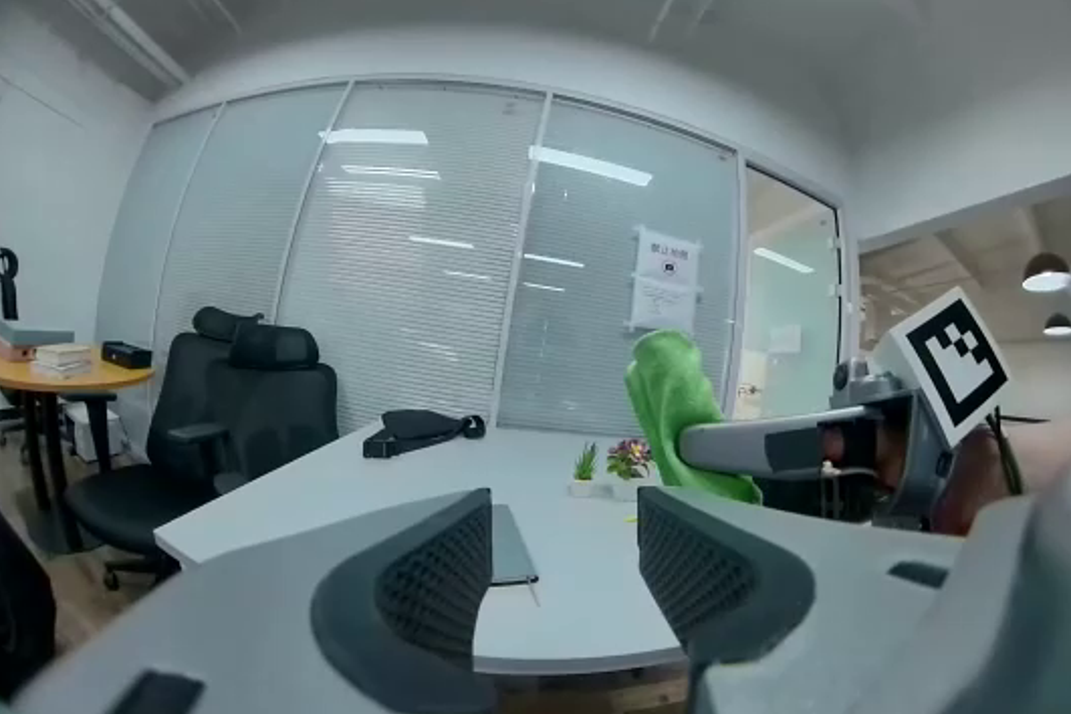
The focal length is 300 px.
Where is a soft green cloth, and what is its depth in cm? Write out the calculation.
Location: (668, 386)
Edges: (650, 441), (721, 411)
Apparent size = sqrt((721 - 650)^2 + (441 - 411)^2) = 77 px
Real size: about 4.6 cm
Distance = focal length * real size / apparent size = 300 * 4.6 / 77 = 17.9 cm
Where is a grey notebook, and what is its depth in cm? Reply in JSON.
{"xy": [511, 561], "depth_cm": 39.2}
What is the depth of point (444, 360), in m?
1.198
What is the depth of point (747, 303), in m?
1.490
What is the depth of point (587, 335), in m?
1.293
